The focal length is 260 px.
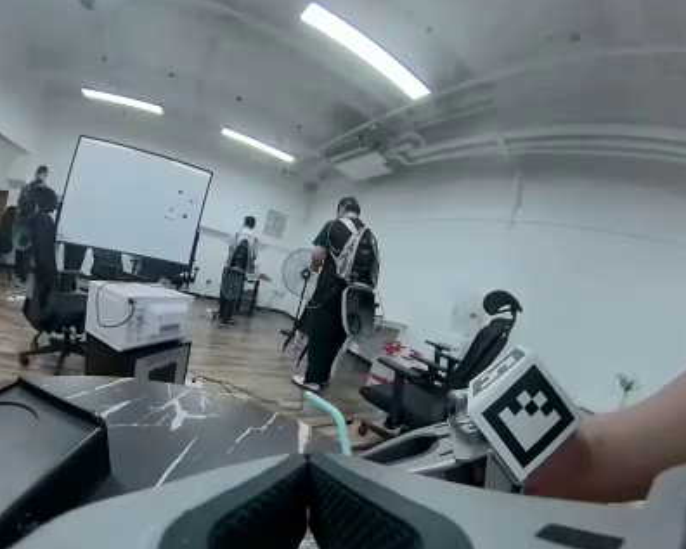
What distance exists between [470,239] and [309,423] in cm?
262.0

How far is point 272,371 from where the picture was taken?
2.42 m

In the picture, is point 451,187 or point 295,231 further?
point 295,231

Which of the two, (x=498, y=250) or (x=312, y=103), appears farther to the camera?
(x=312, y=103)

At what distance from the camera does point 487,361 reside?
1.30 metres

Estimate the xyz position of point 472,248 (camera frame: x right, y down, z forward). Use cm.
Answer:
(146.8, -32.6, 293.7)

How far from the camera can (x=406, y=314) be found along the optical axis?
11.060 ft

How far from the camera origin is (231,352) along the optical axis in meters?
2.57

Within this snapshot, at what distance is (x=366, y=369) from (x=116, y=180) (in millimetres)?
3554

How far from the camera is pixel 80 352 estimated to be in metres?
1.21

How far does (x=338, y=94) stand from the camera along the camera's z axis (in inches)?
123.62

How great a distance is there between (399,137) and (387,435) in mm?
3483

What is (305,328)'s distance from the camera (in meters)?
3.08

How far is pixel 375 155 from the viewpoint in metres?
3.70

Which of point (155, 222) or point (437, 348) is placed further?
point (437, 348)

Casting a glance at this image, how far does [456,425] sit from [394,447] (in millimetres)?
69

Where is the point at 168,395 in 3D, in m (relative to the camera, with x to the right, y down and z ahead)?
(-0.308, 0.209, 0.365)
